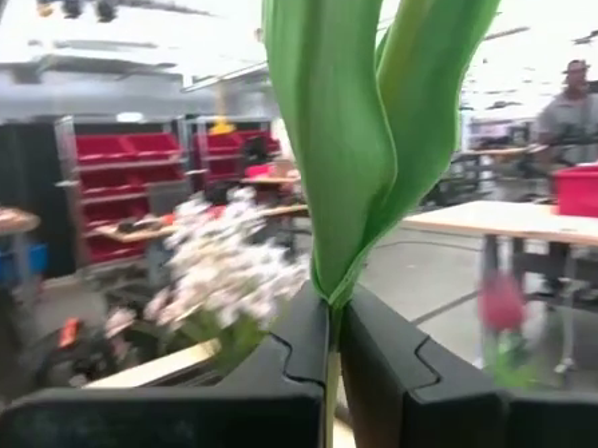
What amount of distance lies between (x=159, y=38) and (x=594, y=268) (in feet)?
14.633

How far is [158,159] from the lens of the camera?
4.319 metres

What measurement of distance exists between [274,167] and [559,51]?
2905 mm

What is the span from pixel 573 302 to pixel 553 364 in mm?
418

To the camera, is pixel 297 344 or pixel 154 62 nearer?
pixel 297 344

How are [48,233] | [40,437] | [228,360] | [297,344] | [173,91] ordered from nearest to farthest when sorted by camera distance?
[40,437] < [297,344] < [228,360] < [48,233] < [173,91]

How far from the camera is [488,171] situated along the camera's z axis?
4402 millimetres

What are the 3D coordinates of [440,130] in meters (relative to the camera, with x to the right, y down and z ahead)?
(0.029, -0.019, 0.089)

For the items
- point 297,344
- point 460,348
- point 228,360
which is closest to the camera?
point 297,344

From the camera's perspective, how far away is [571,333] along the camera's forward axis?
8.569 feet

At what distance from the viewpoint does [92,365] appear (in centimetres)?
161.5

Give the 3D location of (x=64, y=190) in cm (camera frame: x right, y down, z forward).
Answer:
(-218.8, -31.3, 397.8)

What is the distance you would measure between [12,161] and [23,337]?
12.591 ft

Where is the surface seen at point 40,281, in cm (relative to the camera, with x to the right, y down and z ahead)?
(-234.8, 52.2, 386.3)

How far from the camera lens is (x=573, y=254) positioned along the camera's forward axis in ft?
7.862

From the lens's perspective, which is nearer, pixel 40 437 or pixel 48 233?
pixel 40 437

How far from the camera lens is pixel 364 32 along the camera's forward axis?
0.077 metres

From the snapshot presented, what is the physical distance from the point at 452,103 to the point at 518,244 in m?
2.826

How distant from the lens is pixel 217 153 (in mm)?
4729

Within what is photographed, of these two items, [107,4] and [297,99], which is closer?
[297,99]

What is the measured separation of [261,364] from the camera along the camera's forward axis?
0.210 ft

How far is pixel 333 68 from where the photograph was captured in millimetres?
79

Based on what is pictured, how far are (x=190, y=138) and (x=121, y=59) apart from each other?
3.640 ft
